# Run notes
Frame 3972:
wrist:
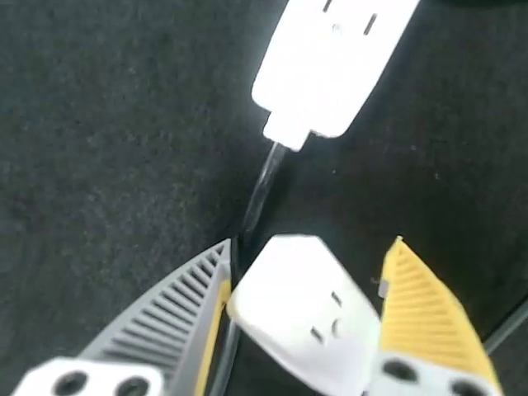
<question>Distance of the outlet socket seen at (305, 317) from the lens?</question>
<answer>101 mm</answer>
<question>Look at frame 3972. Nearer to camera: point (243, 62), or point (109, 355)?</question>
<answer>Point (109, 355)</answer>
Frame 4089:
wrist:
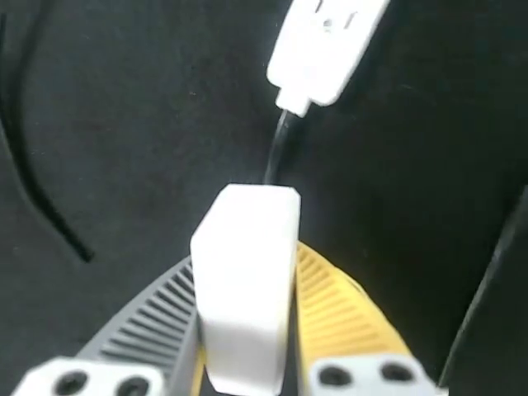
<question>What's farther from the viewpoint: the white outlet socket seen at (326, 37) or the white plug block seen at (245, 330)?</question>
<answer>The white outlet socket</answer>
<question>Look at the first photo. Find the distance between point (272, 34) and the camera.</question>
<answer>112 mm</answer>
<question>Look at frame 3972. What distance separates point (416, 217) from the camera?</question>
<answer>129 mm</answer>
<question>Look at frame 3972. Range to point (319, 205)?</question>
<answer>124 mm</answer>
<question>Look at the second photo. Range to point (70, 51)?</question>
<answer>151 mm</answer>
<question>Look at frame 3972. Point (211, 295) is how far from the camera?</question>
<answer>101 mm</answer>
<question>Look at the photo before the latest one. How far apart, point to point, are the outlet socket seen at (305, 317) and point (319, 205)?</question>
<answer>38 mm</answer>
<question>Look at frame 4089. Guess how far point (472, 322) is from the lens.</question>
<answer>182 mm</answer>
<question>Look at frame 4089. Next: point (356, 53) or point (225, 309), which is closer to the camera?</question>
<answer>Point (225, 309)</answer>
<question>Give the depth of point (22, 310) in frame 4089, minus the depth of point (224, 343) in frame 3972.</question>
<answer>52 mm</answer>
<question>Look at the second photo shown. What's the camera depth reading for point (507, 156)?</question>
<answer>162 mm</answer>
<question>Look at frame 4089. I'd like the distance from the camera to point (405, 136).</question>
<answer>160 mm</answer>
